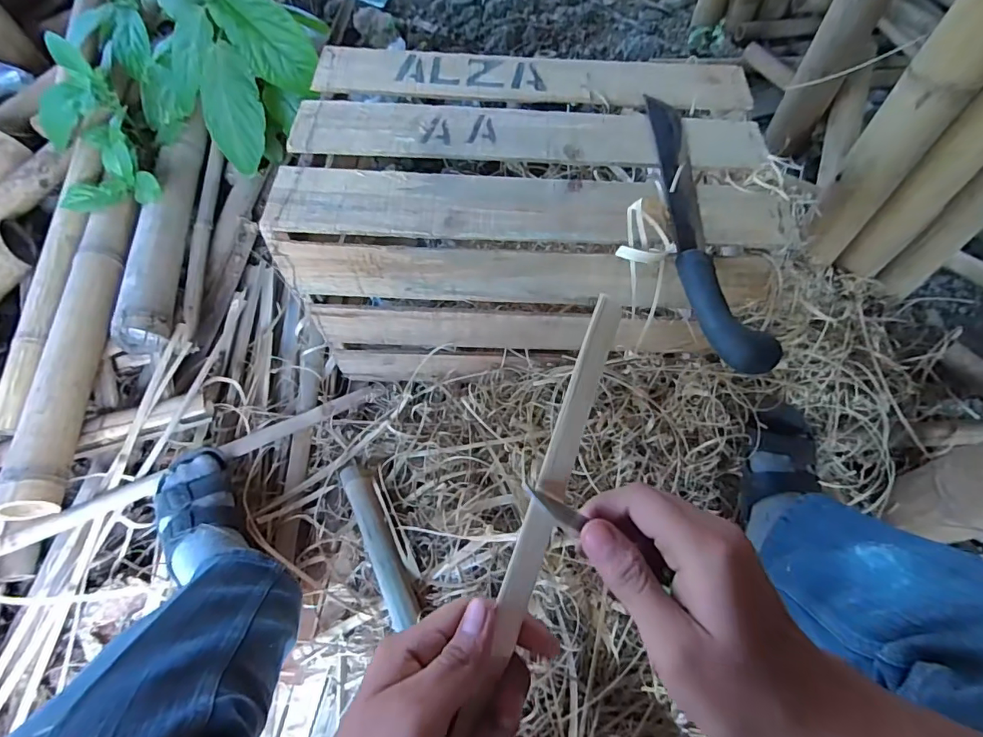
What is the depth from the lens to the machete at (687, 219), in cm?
52.8
